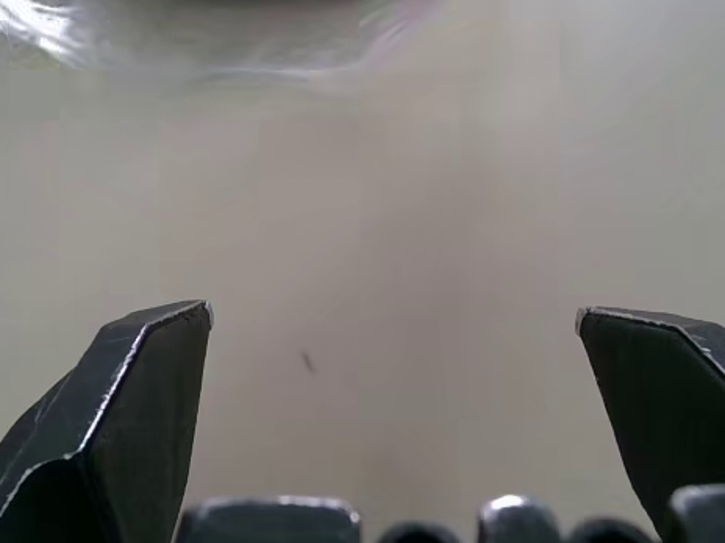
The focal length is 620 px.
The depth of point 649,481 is 8 centimeters.
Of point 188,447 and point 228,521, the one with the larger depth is point 188,447.
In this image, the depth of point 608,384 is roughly 9 centimeters.
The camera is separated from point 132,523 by 6 centimeters.
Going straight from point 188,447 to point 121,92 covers 22 centimeters.
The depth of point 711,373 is 7 centimeters.
